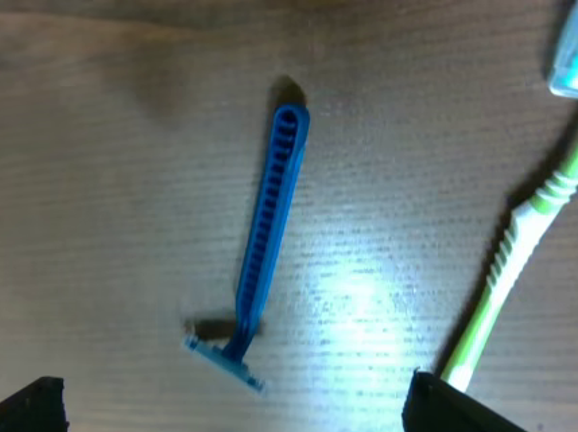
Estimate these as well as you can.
Q1. How far left or right should I steer the arm to line up with the razor at (266, 230) (cm)?
A1. 1.6 cm right.

Q2. how far up or down should you move the gripper, in its own frame, to line up on the razor at (266, 230) (cm)?
A2. 0.4 cm up.

Q3. Determine how far the end effector tips are from the toothbrush at (520, 249). (Unit: cm)
A3. 12.5 cm.

Q4. What's the approach-axis offset to the razor at (266, 230) from the fingertips (cm)?
A4. 7.8 cm.

